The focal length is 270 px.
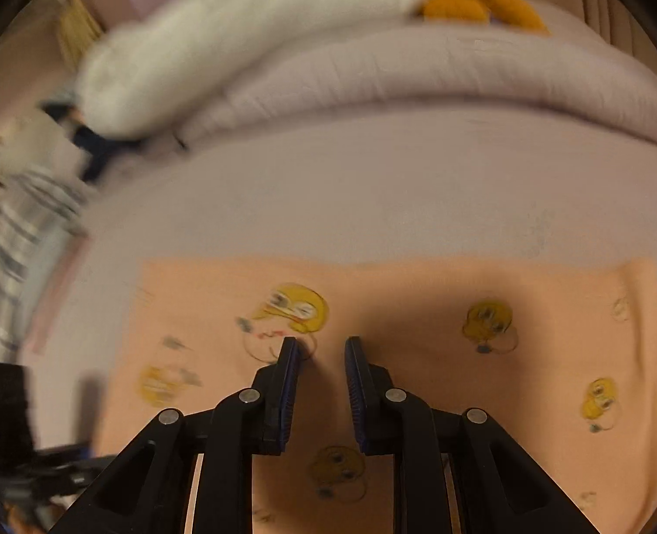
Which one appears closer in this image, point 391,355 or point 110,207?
point 391,355

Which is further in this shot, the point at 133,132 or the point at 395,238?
the point at 133,132

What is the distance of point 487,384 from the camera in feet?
0.30

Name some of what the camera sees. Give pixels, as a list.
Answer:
- white blanket (216, 56)

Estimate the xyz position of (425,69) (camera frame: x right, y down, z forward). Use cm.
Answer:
(8.8, -18.0, 18.4)

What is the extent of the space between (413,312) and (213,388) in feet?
0.35

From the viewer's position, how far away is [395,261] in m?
0.14

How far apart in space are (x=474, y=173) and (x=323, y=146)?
133mm

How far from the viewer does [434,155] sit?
0.18 meters

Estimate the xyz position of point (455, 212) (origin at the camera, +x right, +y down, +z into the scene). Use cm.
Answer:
(7.9, -3.5, 15.3)

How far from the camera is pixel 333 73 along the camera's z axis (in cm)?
22.1

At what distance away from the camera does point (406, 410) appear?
0.07 metres

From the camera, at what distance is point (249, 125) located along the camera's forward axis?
0.961 feet

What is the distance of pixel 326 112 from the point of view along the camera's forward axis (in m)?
0.25

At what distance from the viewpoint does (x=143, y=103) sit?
0.24 metres

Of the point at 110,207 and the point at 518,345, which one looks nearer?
the point at 518,345

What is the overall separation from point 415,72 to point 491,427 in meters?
0.26

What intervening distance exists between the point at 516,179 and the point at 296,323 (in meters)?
0.17
